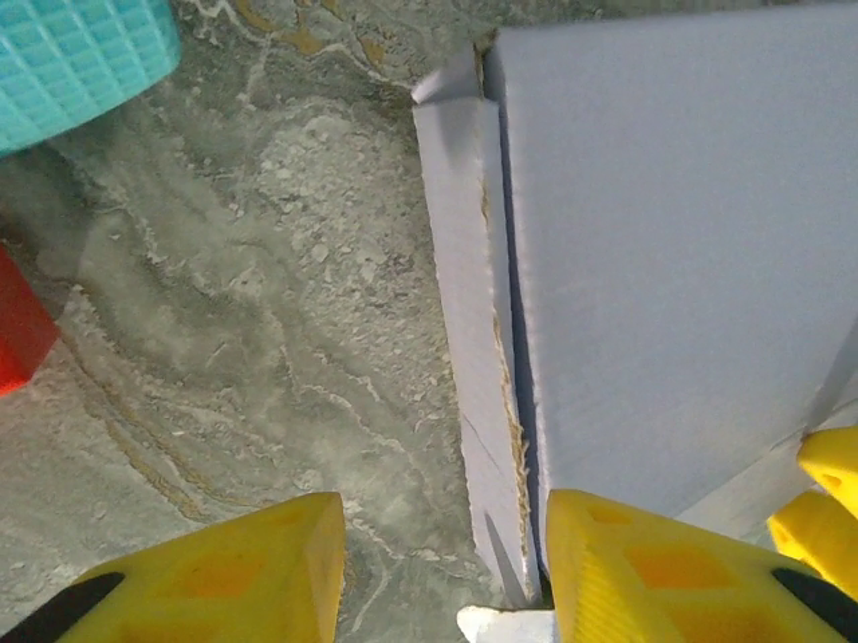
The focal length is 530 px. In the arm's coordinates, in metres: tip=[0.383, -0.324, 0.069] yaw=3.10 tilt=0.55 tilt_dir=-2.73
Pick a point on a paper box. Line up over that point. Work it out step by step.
Paper box: pixel (670, 241)
Going straight down, the gripper lands at: (349, 421)
Error right in the image ≈ 0.069 m
Error up in the image ≈ 0.046 m
Image right, in the arm's axes = (cos(yaw), sin(yaw)) = (cos(3.10), sin(3.10)) = (-0.999, 0.042)
Image up, in the arm's axes = (-sin(yaw), cos(yaw)) = (-0.042, -0.999)
Move = error right × image right + error up × image up = 0.069 × (-0.999, 0.042) + 0.046 × (-0.042, -0.999) = (-0.071, -0.043) m
New position = tip + move = (0.383, -0.324) + (-0.071, -0.043) = (0.312, -0.367) m
Length of the move = √((-0.071)² + (-0.043)²) = 0.083 m
Lined up before moving (within 0.02 m)? 0.083 ≥ 0.02, so no
